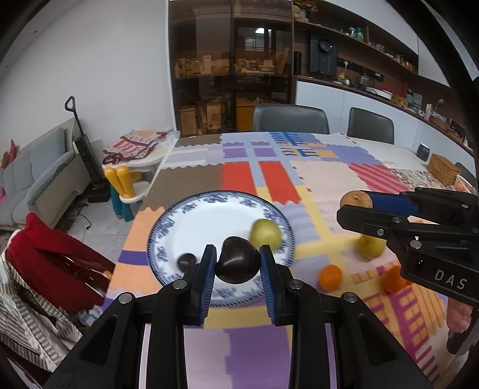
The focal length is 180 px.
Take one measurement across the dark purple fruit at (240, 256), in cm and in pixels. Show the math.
Physical size: about 3.0 cm
Endpoints: (231, 284), (246, 239)
Size in pixels = sqrt((246 - 231)^2 + (284 - 239)^2) = 47 px
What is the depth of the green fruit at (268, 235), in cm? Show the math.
Physical size: about 4.4 cm
Endpoints: (250, 231), (282, 238)
Size in pixels = sqrt((282 - 250)^2 + (238 - 231)^2) = 33 px
Distance from the camera = focal length * physical size / size in pixels = 180 * 4.4 / 33 = 24.0 cm
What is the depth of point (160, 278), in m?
0.21
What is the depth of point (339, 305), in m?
0.06
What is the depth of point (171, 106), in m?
1.10
